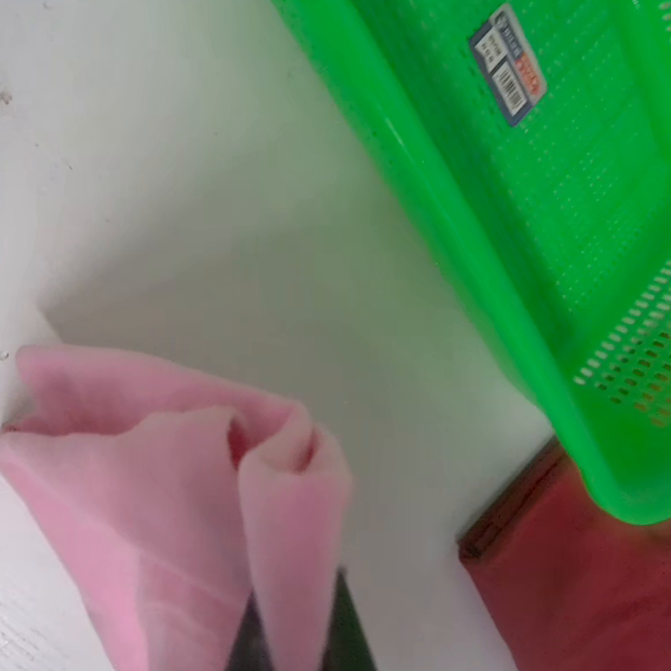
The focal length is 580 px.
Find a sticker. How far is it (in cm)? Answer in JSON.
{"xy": [508, 62], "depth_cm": 32.5}
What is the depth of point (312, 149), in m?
0.288
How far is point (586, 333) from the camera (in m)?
0.378
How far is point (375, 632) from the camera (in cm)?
35.5
